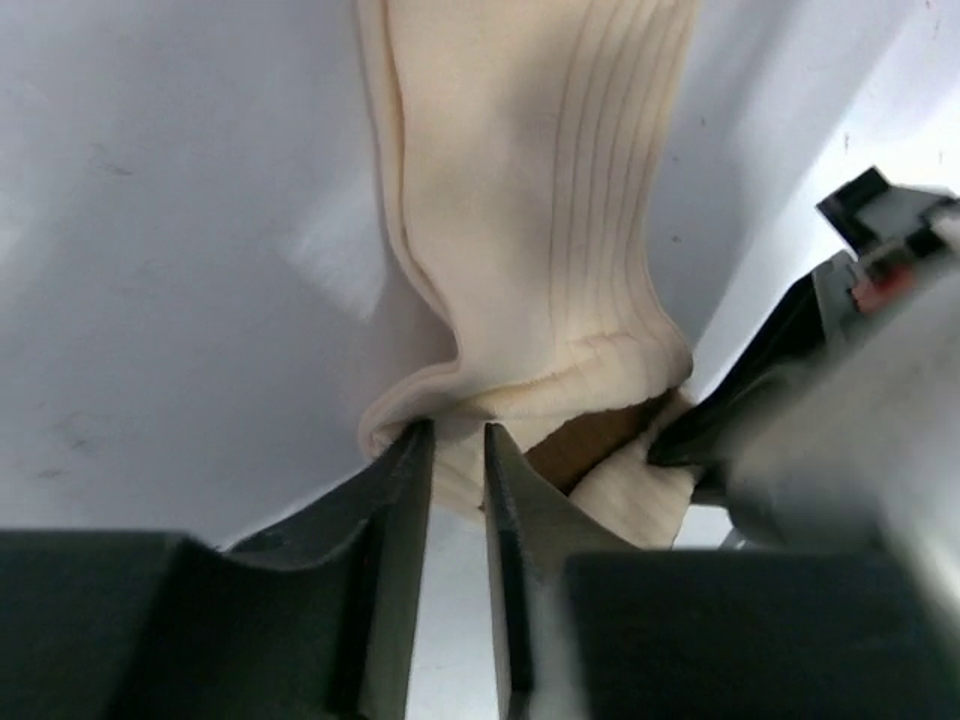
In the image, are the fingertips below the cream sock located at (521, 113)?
yes
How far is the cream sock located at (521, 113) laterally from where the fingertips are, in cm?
right 1.5 cm
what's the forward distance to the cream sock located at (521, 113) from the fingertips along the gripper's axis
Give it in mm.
51 mm
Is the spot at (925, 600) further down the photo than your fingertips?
yes
